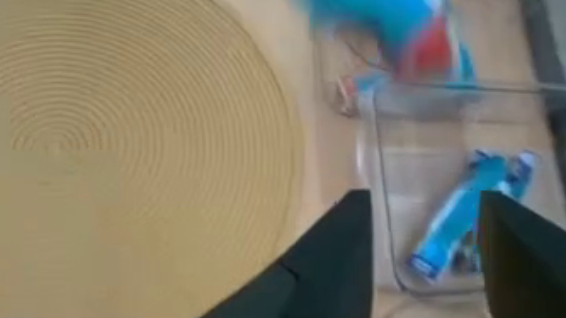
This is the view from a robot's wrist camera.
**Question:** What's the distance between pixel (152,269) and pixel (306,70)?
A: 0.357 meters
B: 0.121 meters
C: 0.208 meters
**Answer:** C: 0.208 meters

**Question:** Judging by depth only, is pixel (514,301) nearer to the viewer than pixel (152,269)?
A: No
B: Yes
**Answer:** B: Yes

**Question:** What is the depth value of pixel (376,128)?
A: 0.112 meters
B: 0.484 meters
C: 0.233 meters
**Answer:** B: 0.484 meters

